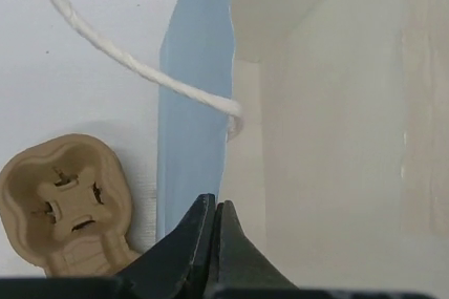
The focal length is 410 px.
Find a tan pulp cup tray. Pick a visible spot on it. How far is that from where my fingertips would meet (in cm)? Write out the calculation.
Where the fingertips would meet: at (215, 207), depth: about 14.9 cm
Tan pulp cup tray: at (62, 191), depth: about 39.4 cm
Forward = object depth - fingertip depth = 39.4 - 14.9 = 24.5 cm
Right of the fingertips: about -15.5 cm
Down from the fingertips: about 1.3 cm
Distance = sqrt(forward^2 + right^2 + down^2) = sqrt(24.5^2 + (-15.5)^2 + 1.3^2) = 29.0 cm
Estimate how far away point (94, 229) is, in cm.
37.5
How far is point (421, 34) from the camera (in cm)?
27.5
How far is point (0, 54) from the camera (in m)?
0.436
